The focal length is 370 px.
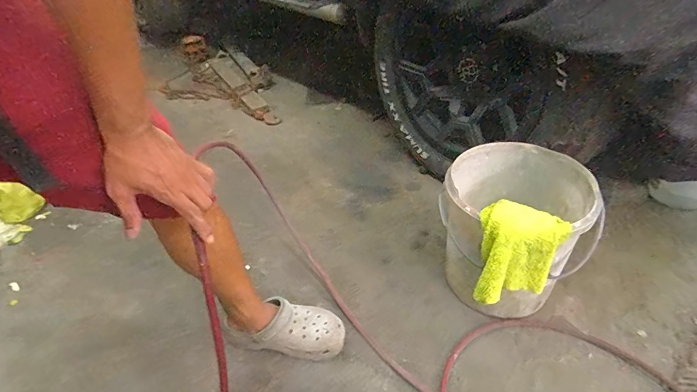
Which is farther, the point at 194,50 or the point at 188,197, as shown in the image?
the point at 194,50

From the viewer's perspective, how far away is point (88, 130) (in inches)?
17.92

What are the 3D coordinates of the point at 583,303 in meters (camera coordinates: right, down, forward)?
(0.558, 0.256, 0.887)

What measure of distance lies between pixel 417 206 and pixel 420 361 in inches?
19.01

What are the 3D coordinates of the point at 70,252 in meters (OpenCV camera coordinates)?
(-0.882, 0.178, 1.184)

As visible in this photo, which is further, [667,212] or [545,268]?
[667,212]

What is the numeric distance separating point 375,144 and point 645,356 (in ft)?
3.57

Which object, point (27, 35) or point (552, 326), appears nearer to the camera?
point (27, 35)

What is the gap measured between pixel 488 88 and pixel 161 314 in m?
1.06

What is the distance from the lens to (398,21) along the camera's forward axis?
1.21m

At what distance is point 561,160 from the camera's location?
0.82 meters

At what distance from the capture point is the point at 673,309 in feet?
2.76

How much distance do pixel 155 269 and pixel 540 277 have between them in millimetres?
977

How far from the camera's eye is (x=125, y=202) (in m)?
0.48

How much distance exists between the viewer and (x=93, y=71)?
395 mm

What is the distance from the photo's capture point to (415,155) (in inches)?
52.09

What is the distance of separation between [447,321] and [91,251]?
1106 mm

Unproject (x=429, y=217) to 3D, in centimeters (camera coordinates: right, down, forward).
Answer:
(24.0, 6.4, 110.3)

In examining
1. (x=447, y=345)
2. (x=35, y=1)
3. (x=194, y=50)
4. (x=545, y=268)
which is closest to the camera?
(x=35, y=1)

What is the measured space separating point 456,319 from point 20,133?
85.7 centimetres

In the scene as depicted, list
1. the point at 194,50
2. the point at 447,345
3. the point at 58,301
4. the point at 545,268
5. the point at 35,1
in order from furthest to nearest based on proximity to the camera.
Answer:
the point at 194,50
the point at 58,301
the point at 447,345
the point at 545,268
the point at 35,1

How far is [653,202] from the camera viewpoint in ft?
3.52

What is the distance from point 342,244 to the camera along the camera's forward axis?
109.7 centimetres
